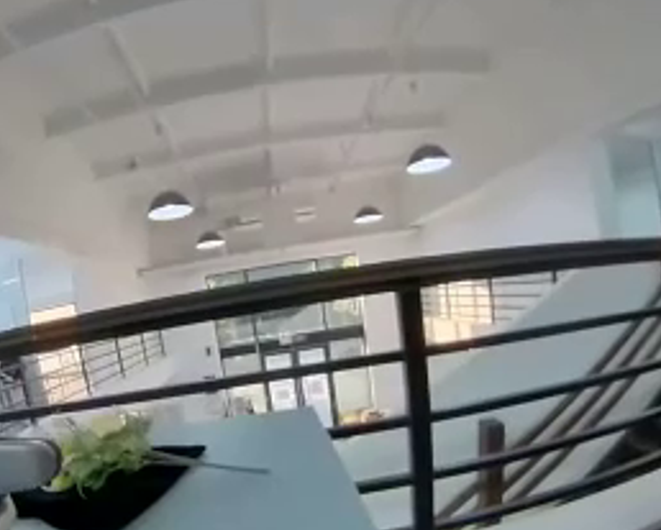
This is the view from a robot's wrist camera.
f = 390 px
[request] ok so pixel (29, 37) and pixel (523, 200), which one is further away from the camera in this shot
[reply] Pixel (523, 200).
[request] Find the difference in distance from the camera, pixel (459, 136) versus pixel (377, 29).
[reply] Approx. 1.79m.
[request] Please determine how far apart pixel (377, 29) and pixel (275, 32) are.
[reply] Approx. 1.13m.
[request] Tell me the distance between the camera and pixel (139, 101).
[reply] Approx. 4.15m.
[request] How far away from the viewer does pixel (275, 32) sit?
[reply] Approx. 3.97m.
[request] Give me the range from the camera to pixel (593, 119).
[reply] Approx. 3.61m.
[request] Tell me the distance between pixel (459, 136) and pixel (523, 200).
[reply] Approx. 1.65m.
